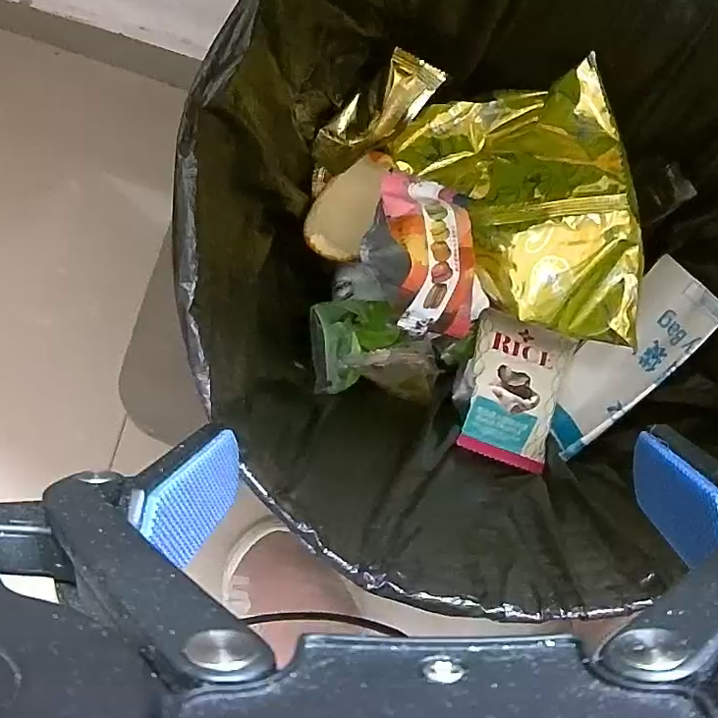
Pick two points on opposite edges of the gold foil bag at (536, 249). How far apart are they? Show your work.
Actual size ≈ 12.5 cm
Endpoints: (489, 101), (563, 333)
Size in pixels = √((563 − 489)² + (333 − 101)²) = 244 px
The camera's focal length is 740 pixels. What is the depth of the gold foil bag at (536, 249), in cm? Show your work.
Distance from the camera = focal length × actual size ÷ size in pixels = 740 × 12.5 ÷ 244 = 37.9 cm
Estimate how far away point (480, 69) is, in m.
0.370
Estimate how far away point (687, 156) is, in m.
0.355
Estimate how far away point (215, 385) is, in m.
0.237
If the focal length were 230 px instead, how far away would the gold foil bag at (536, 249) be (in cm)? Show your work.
Distance from the camera = focal length × actual size ÷ size in pixels = 230 × 12.5 ÷ 244 = 11.8 cm
